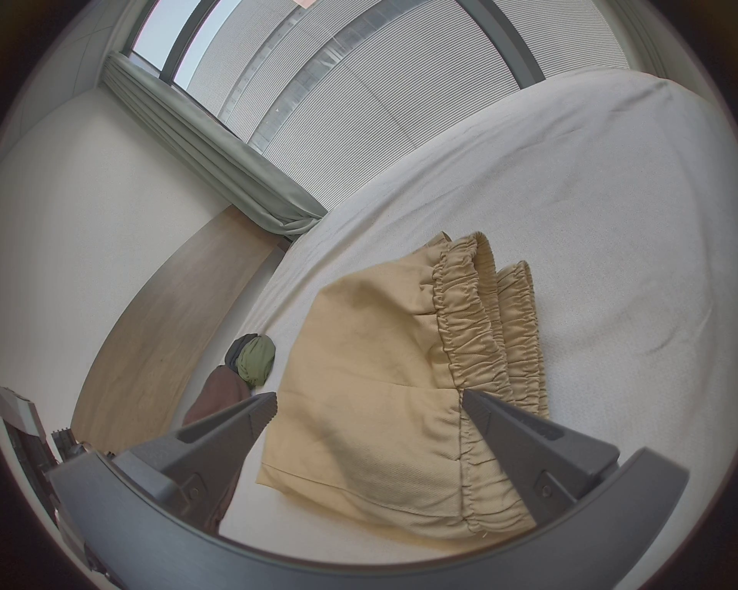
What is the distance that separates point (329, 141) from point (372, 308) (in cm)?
109.1

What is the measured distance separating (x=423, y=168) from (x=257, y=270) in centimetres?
102.1

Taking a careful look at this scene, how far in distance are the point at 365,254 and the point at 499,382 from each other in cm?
29.4

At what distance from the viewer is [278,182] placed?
95.6 cm

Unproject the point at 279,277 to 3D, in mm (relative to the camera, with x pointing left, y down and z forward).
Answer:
(393, -79, 832)

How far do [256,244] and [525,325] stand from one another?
1254 millimetres

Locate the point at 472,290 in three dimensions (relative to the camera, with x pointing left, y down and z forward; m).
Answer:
(-0.057, -0.003, 0.103)

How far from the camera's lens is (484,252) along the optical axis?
11.4 centimetres

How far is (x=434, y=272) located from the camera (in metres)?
0.12

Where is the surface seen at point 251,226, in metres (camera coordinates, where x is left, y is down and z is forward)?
(0.709, -0.421, 1.064)

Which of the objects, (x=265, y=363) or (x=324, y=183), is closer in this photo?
(x=265, y=363)

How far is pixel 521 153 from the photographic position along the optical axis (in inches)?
8.21

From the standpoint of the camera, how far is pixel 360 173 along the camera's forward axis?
983mm

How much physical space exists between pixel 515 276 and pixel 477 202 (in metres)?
0.16

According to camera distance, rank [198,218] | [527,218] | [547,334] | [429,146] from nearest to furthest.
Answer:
[547,334] < [527,218] < [429,146] < [198,218]

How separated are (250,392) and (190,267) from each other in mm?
796

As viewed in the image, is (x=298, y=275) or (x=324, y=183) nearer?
(x=298, y=275)

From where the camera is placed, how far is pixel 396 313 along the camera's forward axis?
0.466 ft

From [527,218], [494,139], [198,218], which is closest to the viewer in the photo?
[527,218]

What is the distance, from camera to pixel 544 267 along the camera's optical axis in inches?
4.64

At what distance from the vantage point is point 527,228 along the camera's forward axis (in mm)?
146

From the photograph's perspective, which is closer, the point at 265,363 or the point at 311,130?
the point at 265,363

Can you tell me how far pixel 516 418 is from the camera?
57 millimetres
